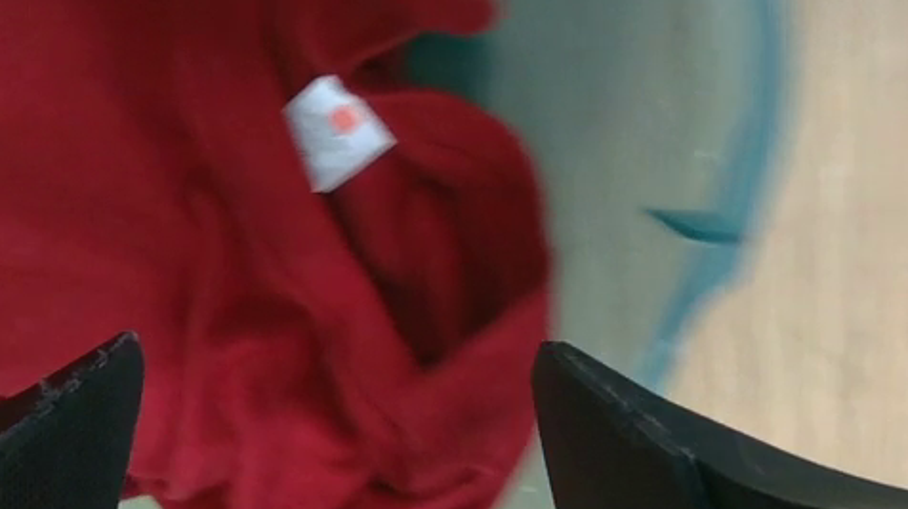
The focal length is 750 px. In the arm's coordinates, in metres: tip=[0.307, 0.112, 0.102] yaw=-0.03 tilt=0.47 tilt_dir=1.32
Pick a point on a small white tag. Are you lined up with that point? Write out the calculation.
Small white tag: at (340, 134)
Where the gripper would land: (319, 238)
Offset right in the image ≈ 0.006 m
Offset up in the image ≈ 0.028 m
Image right, in the arm's axes = (cos(yaw), sin(yaw)) = (cos(-0.03), sin(-0.03)) = (1.000, -0.030)
Image up, in the arm's axes = (-sin(yaw), cos(yaw)) = (0.030, 1.000)
Move = offset right × image right + offset up × image up = 0.006 × (1.000, -0.030) + 0.028 × (0.030, 1.000) = (0.007, 0.028) m
New position = tip + move = (0.307, 0.112) + (0.007, 0.028) = (0.314, 0.140) m
Length of the move = √(0.007² + 0.028²) = 0.029 m
Lined up (within 0.02 m)? 0.029 ≥ 0.02, so no
